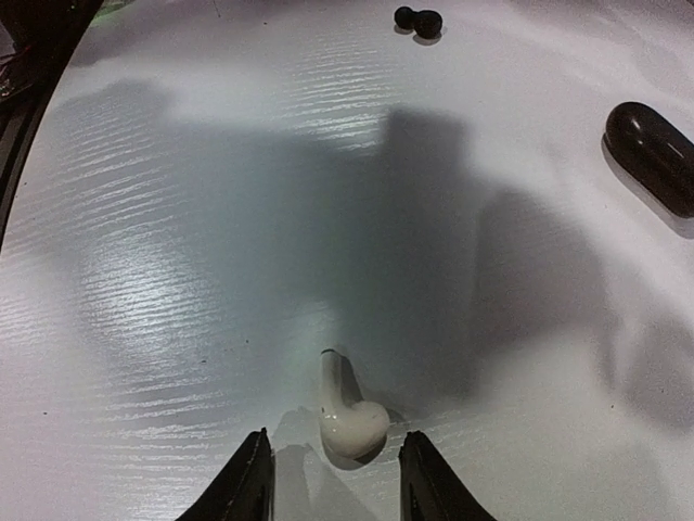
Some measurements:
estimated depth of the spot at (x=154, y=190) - 139 mm
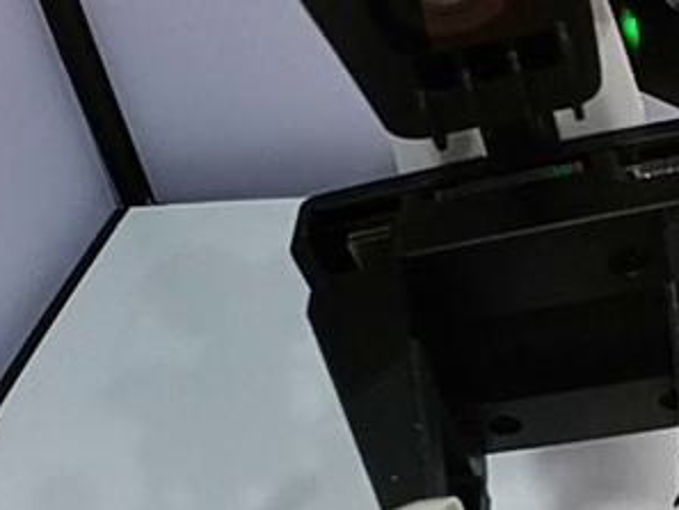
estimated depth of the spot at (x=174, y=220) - 831 mm
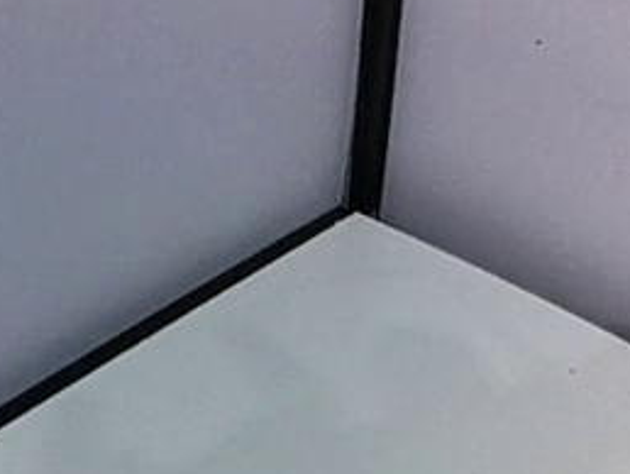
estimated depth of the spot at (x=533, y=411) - 673 mm
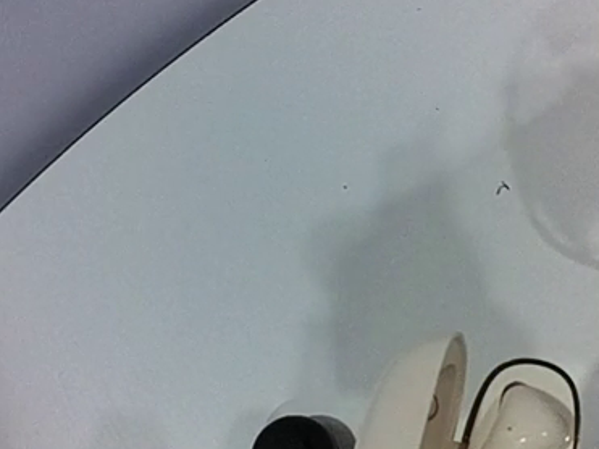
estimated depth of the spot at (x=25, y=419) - 315 mm
